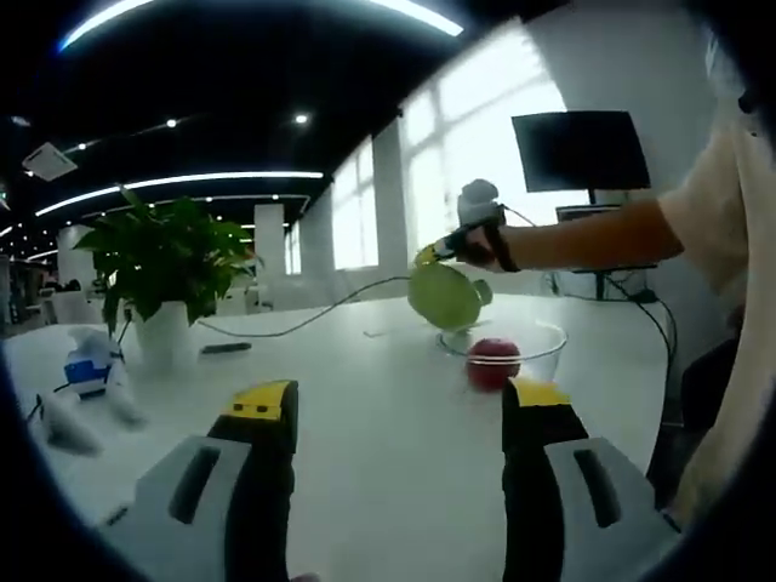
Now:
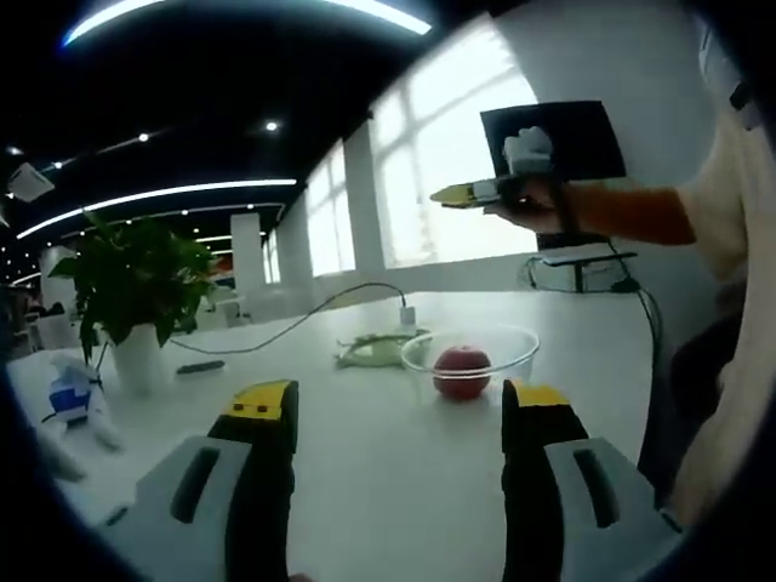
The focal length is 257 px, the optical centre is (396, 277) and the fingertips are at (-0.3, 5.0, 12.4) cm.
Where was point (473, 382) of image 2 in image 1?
[504, 371]
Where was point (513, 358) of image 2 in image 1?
[542, 350]
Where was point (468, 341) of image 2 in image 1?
[499, 334]
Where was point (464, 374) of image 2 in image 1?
[498, 360]
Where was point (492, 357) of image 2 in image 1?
[522, 348]
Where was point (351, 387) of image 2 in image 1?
[371, 377]
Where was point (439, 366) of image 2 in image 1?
[471, 355]
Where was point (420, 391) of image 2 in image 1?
[445, 381]
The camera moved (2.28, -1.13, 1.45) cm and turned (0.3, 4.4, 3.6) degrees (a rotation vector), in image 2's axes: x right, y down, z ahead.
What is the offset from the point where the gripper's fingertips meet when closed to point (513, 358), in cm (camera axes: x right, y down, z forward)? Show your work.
Same point in image 1: (542, 350)
Lens distortion: too large to triangulate
Estimated depth ≈ 28.1 cm
Right of the camera ≈ 14.4 cm
Down from the camera ≈ 9.9 cm
Offset = (right, down, depth) - fingertips = (14.4, 9.9, 28.1) - (-0.3, 5.0, 12.4) = (14.7, 4.9, 15.7) cm
Between the fingers? no
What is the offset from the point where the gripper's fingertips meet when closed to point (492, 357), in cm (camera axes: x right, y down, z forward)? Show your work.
Same point in image 1: (522, 348)
Lens distortion: too large to triangulate
Estimated depth ≈ 30.8 cm
Right of the camera ≈ 12.6 cm
Down from the camera ≈ 10.4 cm
Offset = (right, down, depth) - fingertips = (12.6, 10.4, 30.8) - (-0.3, 5.0, 12.4) = (12.9, 5.4, 18.4) cm
Between the fingers? no
